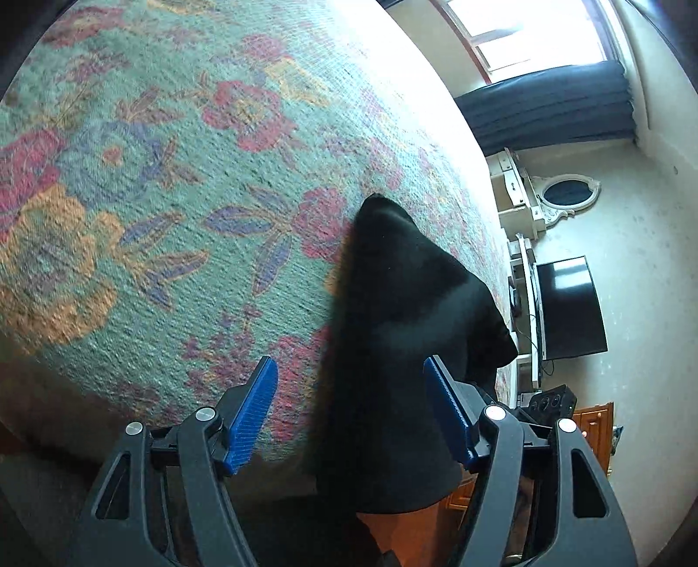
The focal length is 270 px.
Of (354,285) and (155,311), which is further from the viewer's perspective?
(354,285)

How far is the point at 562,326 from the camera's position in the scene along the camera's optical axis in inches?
54.50

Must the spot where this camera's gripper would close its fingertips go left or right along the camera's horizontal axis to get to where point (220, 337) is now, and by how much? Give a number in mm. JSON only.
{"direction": "left", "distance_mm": 57}

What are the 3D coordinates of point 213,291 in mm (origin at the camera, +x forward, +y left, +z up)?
(109, 60, 1)

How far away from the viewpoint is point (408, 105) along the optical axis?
1.260 feet

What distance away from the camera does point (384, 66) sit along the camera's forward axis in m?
0.35

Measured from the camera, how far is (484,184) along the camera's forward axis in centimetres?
90.9

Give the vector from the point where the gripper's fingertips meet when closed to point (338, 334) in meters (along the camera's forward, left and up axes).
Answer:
(0.035, 0.006, 0.009)

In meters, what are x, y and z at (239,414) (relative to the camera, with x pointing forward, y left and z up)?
(0.076, 0.036, -0.040)

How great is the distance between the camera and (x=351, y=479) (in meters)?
0.13

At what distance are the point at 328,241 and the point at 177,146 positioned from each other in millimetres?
111

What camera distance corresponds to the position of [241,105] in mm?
129

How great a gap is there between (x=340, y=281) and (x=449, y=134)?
67.9 centimetres

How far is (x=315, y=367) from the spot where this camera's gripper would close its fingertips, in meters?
0.03

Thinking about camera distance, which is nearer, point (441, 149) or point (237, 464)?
point (237, 464)

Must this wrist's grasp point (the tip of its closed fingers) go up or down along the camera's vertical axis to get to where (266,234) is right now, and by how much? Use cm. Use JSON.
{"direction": "up", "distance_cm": 6.6}

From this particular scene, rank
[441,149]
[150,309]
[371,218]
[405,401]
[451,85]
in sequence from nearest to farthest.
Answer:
[150,309], [405,401], [371,218], [441,149], [451,85]

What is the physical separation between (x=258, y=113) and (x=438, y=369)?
0.18m

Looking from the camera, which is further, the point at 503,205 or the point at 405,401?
the point at 503,205

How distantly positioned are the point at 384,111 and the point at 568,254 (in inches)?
93.97

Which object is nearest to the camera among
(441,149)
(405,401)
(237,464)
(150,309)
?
(237,464)

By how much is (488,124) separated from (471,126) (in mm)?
203

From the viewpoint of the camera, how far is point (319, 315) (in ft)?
0.52

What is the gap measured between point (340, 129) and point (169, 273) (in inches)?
7.47

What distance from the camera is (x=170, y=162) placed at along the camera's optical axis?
95 mm

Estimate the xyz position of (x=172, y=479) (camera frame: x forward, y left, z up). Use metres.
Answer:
(0.074, 0.076, -0.080)

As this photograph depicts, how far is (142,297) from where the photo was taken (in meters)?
0.08
